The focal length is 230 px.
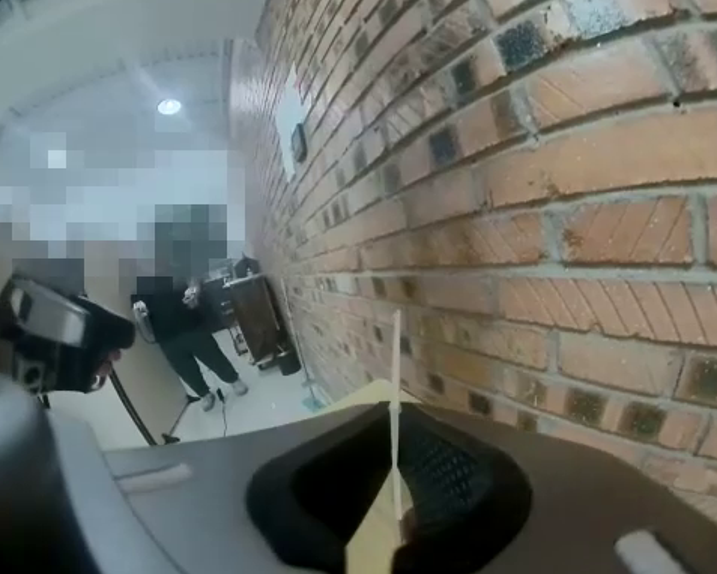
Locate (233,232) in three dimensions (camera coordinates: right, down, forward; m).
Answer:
(-2.303, -1.001, 3.990)

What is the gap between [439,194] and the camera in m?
0.26

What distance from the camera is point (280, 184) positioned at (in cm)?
96.3

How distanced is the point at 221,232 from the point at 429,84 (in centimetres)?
467.8

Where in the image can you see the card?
[394,374]

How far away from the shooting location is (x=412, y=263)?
34.8 centimetres

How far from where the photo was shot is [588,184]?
0.12 metres

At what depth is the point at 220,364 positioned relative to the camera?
2125 millimetres

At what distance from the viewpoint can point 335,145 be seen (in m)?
0.45

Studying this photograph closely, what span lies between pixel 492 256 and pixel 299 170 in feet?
2.19

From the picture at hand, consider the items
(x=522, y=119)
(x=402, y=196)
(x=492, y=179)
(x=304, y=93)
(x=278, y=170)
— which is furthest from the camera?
(x=278, y=170)

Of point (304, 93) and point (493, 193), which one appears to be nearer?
point (493, 193)

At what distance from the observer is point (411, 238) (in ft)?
1.09

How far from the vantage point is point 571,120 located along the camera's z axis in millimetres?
109

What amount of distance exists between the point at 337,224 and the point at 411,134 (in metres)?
0.31

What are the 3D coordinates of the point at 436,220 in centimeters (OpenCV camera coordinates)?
(10.0, -8.9, 27.8)

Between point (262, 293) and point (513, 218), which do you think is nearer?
point (513, 218)

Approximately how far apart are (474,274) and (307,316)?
1099mm
